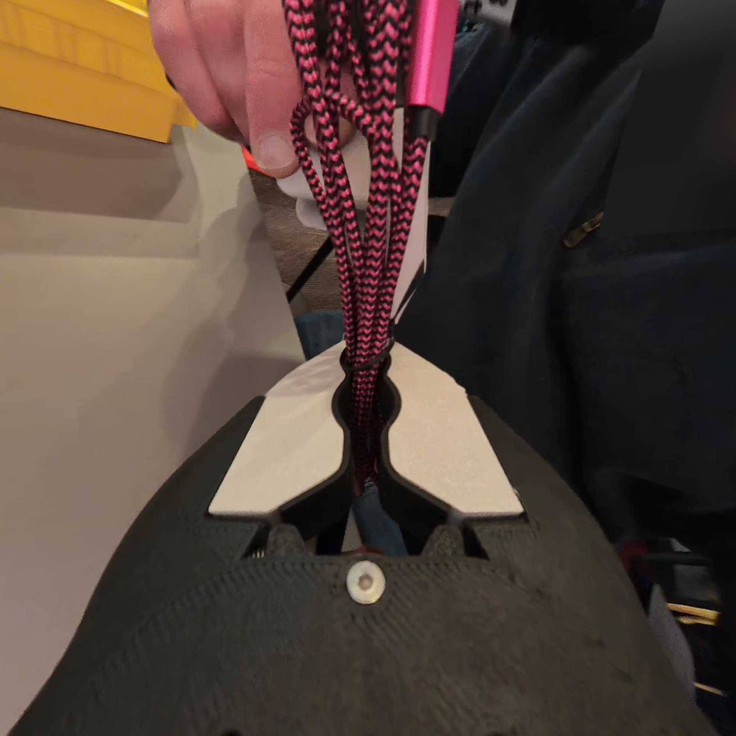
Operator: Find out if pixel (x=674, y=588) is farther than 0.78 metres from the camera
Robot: yep
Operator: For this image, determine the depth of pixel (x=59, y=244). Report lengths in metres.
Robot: 0.219 metres
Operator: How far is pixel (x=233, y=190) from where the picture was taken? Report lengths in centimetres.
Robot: 31.5 centimetres
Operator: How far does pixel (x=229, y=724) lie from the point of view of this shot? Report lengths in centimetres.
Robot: 3.7 centimetres
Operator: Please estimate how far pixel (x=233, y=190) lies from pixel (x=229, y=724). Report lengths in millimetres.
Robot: 377 millimetres
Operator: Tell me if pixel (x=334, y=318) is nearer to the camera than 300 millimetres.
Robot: nope
